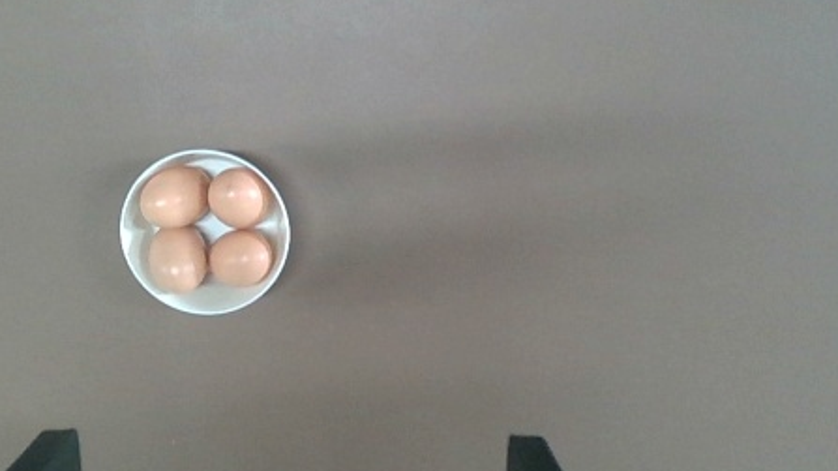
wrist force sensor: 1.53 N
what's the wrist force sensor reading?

the wrist force sensor reads 1.53 N.

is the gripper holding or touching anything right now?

no, nothing

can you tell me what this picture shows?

a round white bowl with four brown eggs in it sits on a plain greyish-brown surface, with two dark gripper tips at the bottom edge.

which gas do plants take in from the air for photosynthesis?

carbon dioxide

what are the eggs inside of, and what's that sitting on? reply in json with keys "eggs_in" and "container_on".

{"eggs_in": "white bowl", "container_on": "greyish-brown surface"}

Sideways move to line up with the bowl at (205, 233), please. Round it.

left: 4 inches

